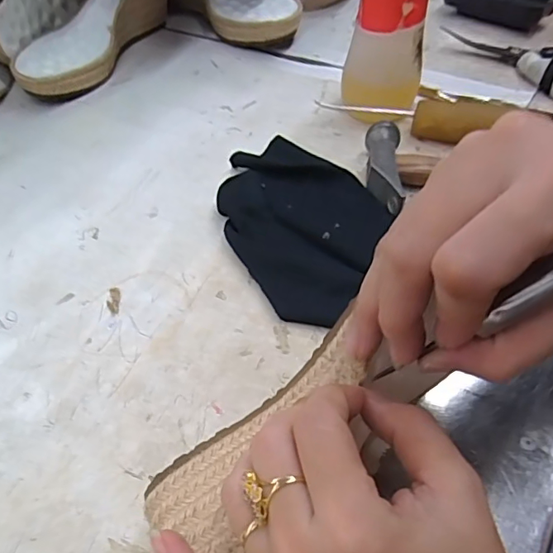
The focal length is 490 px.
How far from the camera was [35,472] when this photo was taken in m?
0.242

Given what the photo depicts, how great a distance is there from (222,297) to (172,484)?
0.481 feet

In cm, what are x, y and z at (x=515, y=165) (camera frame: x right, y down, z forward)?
(6.8, -2.9, 15.6)

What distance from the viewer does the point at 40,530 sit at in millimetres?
220

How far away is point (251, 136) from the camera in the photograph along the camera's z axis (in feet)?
1.508

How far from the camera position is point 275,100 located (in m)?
0.504

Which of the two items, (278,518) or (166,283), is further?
(166,283)

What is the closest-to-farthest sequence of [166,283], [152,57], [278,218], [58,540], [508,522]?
[58,540] < [508,522] < [166,283] < [278,218] < [152,57]

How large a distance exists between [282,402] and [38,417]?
148 mm

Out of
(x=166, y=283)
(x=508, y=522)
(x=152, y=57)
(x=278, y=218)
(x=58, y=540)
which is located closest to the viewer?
(x=58, y=540)

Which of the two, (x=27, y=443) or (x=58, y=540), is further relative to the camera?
(x=27, y=443)

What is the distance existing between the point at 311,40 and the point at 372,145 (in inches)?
9.03

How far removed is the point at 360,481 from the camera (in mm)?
147

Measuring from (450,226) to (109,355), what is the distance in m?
0.215

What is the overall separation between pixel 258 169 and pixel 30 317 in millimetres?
207

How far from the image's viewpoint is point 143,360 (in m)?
0.290

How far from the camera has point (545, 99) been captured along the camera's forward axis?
1.624 ft

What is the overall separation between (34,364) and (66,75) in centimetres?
31.1

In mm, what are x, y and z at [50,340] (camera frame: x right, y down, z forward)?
(-145, 43, 303)

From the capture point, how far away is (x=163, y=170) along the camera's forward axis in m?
0.428

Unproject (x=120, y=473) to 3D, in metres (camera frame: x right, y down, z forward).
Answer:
(-0.083, 0.105, 0.240)

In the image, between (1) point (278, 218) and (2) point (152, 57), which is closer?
(1) point (278, 218)

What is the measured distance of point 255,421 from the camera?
0.218 m
